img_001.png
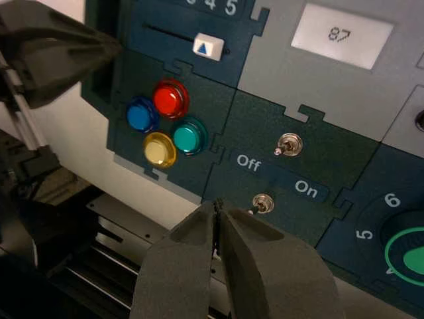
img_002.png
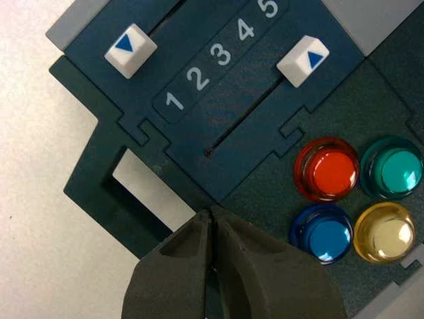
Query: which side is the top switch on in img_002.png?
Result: left
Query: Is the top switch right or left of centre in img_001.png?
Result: right
